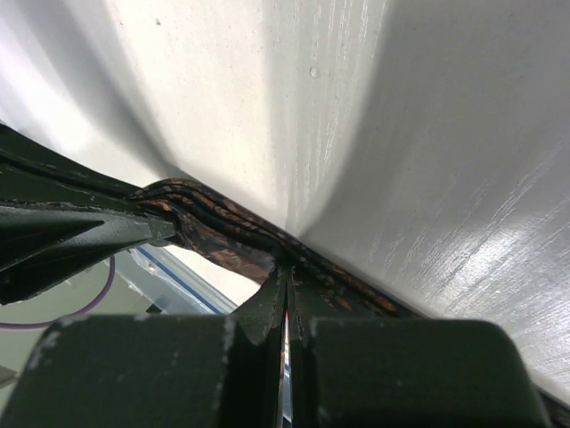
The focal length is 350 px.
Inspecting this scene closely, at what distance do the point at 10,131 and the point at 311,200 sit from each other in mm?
126

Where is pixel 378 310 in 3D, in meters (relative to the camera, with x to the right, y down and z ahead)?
(0.033, 0.035, 0.129)

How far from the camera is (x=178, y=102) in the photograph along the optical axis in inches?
5.13

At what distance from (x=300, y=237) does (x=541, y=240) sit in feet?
0.278

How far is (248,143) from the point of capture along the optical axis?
0.120 metres

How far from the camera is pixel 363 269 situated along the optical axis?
12.8cm

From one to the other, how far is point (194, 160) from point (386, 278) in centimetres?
9.6

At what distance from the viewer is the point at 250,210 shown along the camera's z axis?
0.151m

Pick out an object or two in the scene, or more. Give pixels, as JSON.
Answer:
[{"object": "layered tie", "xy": [223, 227]}]

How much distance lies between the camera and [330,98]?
83 millimetres

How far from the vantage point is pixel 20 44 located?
19.6cm

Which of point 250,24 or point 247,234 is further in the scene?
point 247,234

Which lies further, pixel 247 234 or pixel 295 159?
pixel 247 234

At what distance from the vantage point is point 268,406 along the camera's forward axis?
0.061 meters

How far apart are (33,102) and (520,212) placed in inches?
13.04

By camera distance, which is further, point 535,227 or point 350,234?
point 350,234

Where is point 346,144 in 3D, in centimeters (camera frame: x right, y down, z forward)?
(1.5, -1.9, 9.1)

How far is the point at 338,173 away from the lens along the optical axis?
0.101 meters
